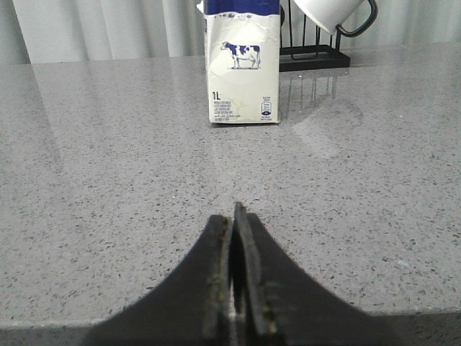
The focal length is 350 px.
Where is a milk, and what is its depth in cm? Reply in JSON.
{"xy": [243, 68], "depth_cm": 35.4}
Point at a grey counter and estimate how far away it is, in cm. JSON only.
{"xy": [109, 180], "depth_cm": 29.9}
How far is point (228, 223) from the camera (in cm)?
11.0
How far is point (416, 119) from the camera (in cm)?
37.2
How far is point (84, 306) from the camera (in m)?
0.184
